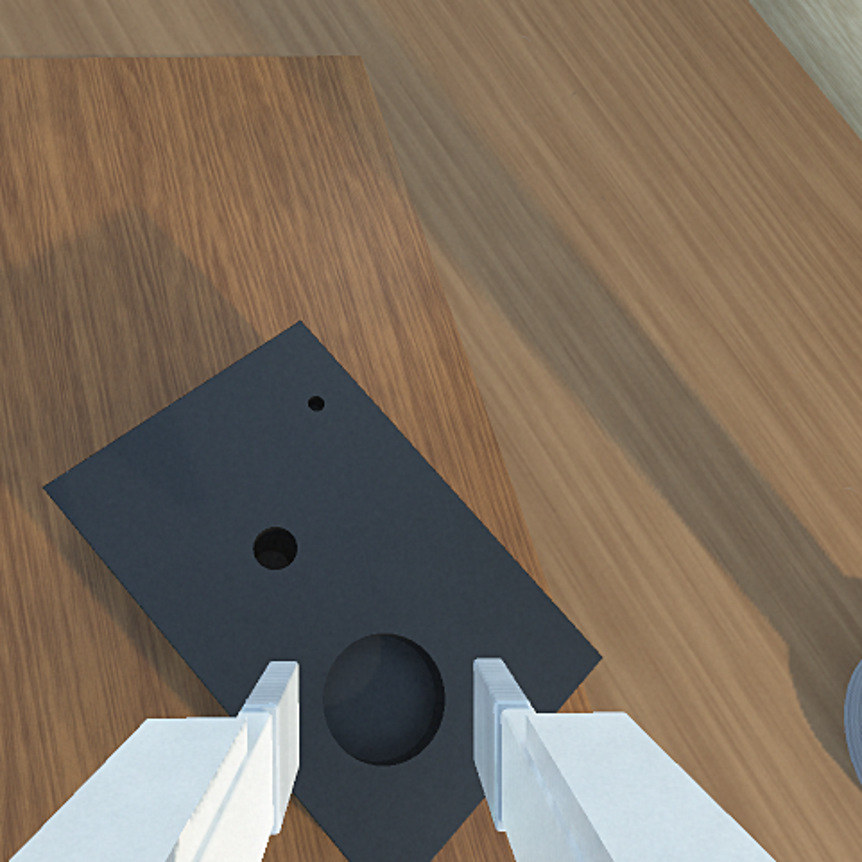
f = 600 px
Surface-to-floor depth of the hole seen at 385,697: 1.1 cm
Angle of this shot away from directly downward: 28°
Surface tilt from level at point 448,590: 0°
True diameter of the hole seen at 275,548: 1.4 cm
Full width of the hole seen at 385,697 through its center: 3.9 cm
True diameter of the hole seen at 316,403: 0.6 cm
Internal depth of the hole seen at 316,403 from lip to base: 0.8 cm
